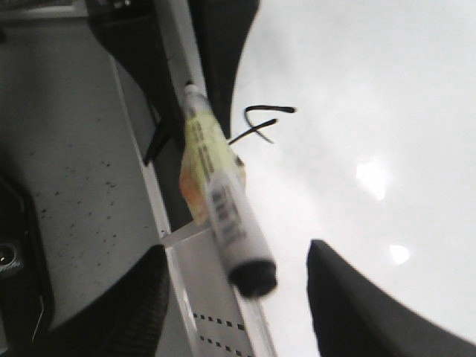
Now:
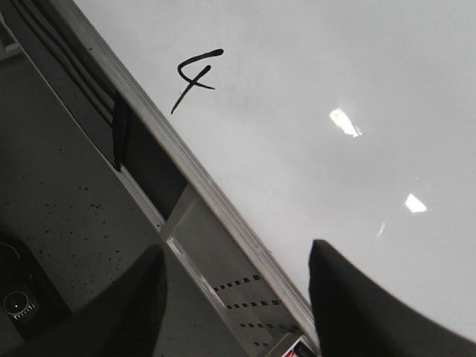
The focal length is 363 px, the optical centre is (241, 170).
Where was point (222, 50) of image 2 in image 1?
[294, 110]
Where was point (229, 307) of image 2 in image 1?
[201, 338]
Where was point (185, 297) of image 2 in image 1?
hidden
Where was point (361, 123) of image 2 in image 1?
[411, 235]
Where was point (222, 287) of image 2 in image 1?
[202, 317]
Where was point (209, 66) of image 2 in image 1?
[275, 120]
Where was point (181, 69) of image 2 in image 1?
[247, 112]
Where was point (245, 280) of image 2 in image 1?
[228, 323]
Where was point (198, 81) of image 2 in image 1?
[259, 130]
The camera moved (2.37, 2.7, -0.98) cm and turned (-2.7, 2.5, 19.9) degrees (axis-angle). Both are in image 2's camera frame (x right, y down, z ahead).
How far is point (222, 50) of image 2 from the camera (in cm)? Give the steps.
Match in image 1: (294, 110)
Lens distortion: small
Corrected for the turn = (294, 110) rotated by (2.7, -2.5, -19.9) degrees = (252, 81)
Parallax in y = 81 − 50 = 31 px
Pixels from centre = 81 − 170 = -89 px
Depth = (focal length × move down − pixels from centre × move ahead) ÷ parallax = (363 × 2.7 − (-89) × (-0.98)) ÷ 31 = (980.1 − 87.22) ÷ 31 = 892.88 ÷ 31 = 28.8 cm
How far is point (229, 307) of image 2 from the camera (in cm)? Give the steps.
Match in image 1: (201, 338)
Lens distortion: small
Corrected for the turn = (201, 338) rotated by (2.7, -2.5, -19.9) degrees = (242, 324)
Parallax in y = 324 − 307 = 17 px
Pixels from centre = 324 − 170 = 154 px
Depth = (focal length × move down − pixels from centre × move ahead) ÷ parallax = (363 × 2.7 − 154 × (-0.98)) ÷ 17 = (980.1 − (-150.92)) ÷ 17 = 1131.02 ÷ 17 = 66.5 cm
